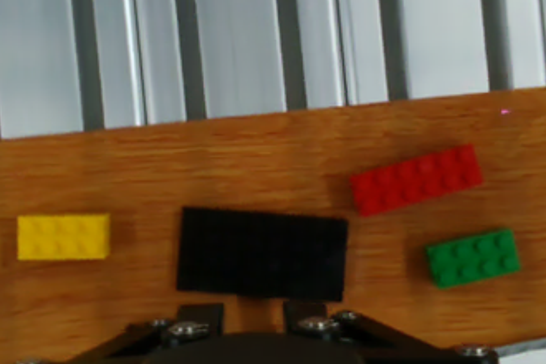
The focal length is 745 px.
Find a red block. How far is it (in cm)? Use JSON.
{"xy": [419, 179], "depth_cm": 27.9}
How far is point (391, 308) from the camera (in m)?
0.290
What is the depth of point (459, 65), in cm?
29.4
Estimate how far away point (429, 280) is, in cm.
29.1
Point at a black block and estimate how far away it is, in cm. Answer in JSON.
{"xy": [264, 254], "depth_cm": 28.4}
